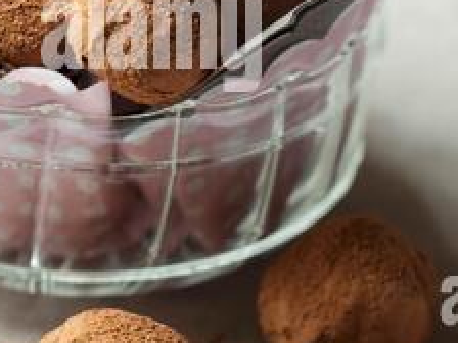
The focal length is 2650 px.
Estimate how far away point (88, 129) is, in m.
0.434
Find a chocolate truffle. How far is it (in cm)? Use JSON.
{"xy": [350, 295], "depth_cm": 43.9}
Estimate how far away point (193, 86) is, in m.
0.430
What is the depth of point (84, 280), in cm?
45.3
